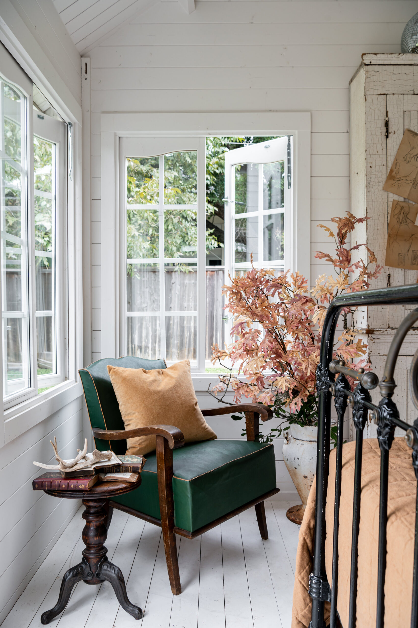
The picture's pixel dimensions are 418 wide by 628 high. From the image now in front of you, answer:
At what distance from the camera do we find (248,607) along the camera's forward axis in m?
1.63

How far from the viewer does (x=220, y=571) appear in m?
1.86

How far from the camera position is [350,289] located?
2172 millimetres

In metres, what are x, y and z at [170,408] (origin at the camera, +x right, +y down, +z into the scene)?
(-0.19, 0.46, 2.05)

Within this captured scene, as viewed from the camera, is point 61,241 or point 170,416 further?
point 61,241

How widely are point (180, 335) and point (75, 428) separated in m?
0.85

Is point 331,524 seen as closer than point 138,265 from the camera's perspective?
Yes

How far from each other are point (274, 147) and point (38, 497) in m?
2.41

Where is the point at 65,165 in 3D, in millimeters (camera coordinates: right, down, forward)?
(-834, -868, 2463)

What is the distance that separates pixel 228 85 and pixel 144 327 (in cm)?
159

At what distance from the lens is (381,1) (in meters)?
2.54

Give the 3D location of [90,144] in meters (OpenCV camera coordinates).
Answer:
(-0.73, -1.05, 2.62)

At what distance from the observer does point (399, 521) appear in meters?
0.72

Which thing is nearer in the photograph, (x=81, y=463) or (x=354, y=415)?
(x=354, y=415)

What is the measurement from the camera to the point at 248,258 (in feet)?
9.62

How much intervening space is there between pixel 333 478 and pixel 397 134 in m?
1.98

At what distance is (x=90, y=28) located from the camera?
239 centimetres

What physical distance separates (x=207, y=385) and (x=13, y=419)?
1.27 m

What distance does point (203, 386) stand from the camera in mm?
2639

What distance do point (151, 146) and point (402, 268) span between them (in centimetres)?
169

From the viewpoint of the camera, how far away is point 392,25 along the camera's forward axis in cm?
254

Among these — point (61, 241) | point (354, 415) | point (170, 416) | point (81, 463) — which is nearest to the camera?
point (354, 415)

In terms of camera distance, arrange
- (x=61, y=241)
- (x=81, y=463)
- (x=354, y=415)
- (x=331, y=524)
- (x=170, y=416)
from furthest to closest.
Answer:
(x=61, y=241) → (x=170, y=416) → (x=81, y=463) → (x=331, y=524) → (x=354, y=415)
